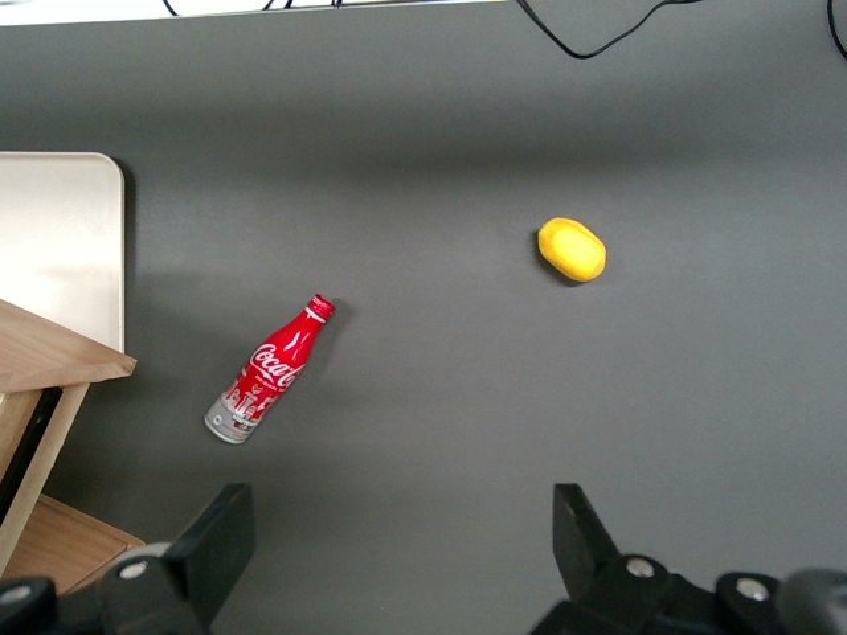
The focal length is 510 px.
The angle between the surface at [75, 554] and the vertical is 2 deg.
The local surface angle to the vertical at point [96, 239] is 90 deg.
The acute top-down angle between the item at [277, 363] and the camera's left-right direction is 50 deg.
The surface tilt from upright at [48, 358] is 2 deg.
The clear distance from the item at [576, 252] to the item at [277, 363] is 24 centimetres.
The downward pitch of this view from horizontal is 88 deg.
